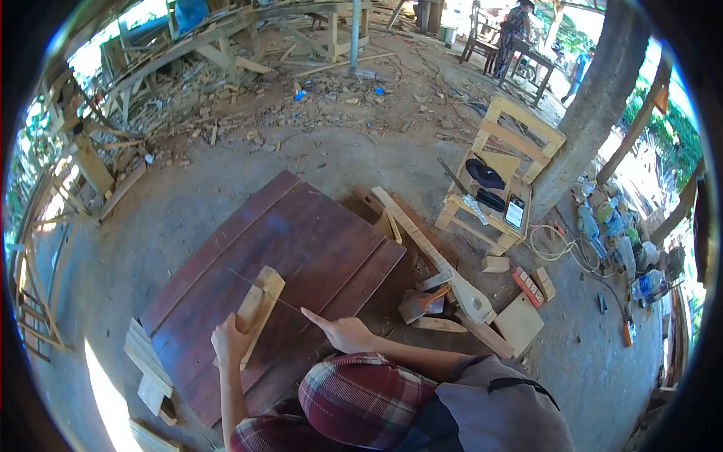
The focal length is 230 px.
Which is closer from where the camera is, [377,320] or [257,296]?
[257,296]

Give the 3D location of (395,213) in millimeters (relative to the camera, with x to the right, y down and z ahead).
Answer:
(140, -68, 887)

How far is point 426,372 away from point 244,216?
2.232 ft

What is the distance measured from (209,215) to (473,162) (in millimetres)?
1122

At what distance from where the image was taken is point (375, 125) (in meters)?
1.297

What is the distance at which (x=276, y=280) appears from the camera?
1.746ft

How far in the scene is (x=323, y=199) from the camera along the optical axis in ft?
2.407

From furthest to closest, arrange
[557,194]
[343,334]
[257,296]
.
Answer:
[557,194], [257,296], [343,334]

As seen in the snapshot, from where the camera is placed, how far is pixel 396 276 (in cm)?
82.2

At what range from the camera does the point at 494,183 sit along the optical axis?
0.652m

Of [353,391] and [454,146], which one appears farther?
[454,146]

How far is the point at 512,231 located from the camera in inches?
26.42

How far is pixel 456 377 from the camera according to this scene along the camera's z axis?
0.346m

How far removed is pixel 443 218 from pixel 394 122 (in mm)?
781

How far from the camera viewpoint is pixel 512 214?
674 mm

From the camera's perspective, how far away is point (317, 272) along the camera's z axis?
1.998 ft

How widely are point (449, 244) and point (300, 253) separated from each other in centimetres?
57.7

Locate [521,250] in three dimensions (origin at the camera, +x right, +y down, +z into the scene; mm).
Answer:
(754, 91, 881)

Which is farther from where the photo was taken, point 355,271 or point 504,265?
point 504,265

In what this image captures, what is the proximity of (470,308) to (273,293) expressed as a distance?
0.598 meters

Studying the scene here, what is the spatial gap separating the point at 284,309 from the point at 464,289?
0.565 metres

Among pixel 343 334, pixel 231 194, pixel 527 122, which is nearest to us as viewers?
pixel 343 334

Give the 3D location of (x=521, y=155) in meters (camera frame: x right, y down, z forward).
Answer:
(1.234, -0.578, 1.366)
